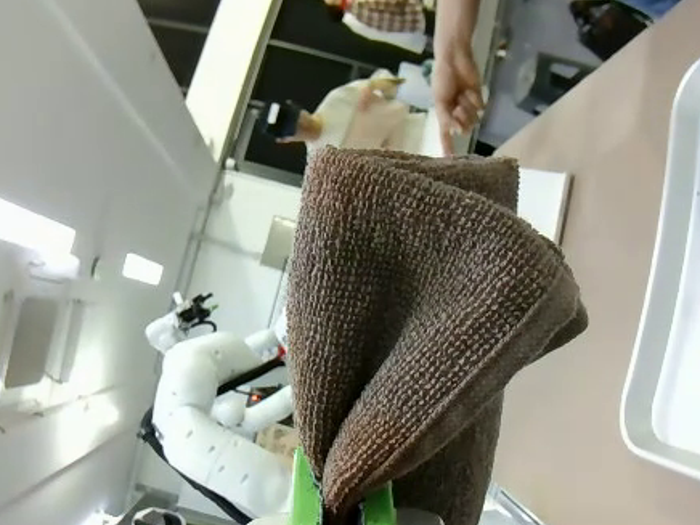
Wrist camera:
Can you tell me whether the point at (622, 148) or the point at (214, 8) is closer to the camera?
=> point at (622, 148)
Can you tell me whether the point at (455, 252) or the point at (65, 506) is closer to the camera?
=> point at (455, 252)
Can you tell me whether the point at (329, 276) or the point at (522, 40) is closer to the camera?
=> point at (329, 276)
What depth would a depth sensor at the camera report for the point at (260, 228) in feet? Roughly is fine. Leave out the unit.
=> 20
